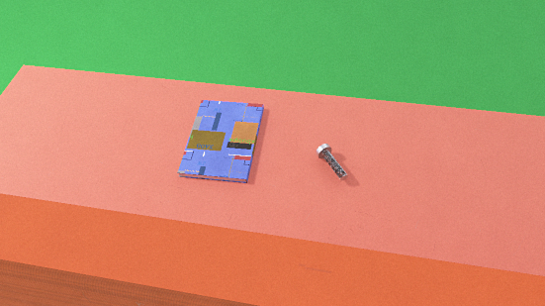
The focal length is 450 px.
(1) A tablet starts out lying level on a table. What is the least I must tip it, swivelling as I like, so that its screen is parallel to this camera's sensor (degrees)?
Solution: 40 deg
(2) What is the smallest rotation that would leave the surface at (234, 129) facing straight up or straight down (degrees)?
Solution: 0 deg
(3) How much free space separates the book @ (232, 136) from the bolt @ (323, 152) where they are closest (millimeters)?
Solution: 121 mm
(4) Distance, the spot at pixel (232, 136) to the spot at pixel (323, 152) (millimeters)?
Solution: 185 mm
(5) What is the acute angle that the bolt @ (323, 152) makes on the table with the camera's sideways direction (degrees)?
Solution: 63 deg
